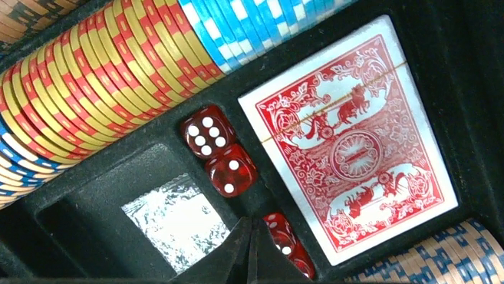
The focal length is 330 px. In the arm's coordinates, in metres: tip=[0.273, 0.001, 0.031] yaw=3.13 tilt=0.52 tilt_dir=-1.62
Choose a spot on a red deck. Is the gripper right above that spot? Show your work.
Red deck: at (352, 145)
Where the gripper would land: (252, 222)
Error right in the picture ≈ 0.043 m
Error up in the picture ≈ 0.035 m
Picture right, in the arm's axes = (cos(yaw), sin(yaw)) = (cos(3.13), sin(3.13)) = (-1.000, 0.012)
Picture up, in the arm's axes = (-sin(yaw), cos(yaw)) = (-0.012, -1.000)
Move = error right * picture right + error up * picture up = 0.043 * (-1.000, 0.012) + 0.035 * (-0.012, -1.000) = (-0.043, -0.034) m
Target = tip + move = (0.273, 0.001) + (-0.043, -0.034) = (0.230, -0.033) m
Distance to move = sqrt((-0.043)^2 + (-0.034)^2) = 0.055 m
Lined up (within 0.02 m)? 0.055 >= 0.02, so no
